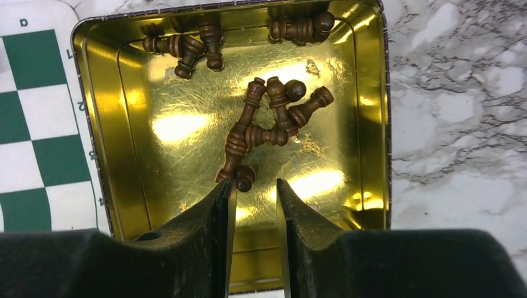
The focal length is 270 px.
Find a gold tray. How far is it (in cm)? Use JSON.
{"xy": [163, 117], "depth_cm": 20.0}
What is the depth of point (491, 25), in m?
0.199
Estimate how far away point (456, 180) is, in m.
0.220
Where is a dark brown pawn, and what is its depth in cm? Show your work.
Pixel: (301, 112)
Endpoints: (293, 118), (330, 93)
Size in pixels = sqrt((330 - 293)**2 + (118 - 93)**2) = 45 px
Physical size ~ 3.1 cm
Distance from the camera = focal length * physical size / size in pixels = 270 * 3.1 / 45 = 18.6 cm
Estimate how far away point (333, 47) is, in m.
0.195
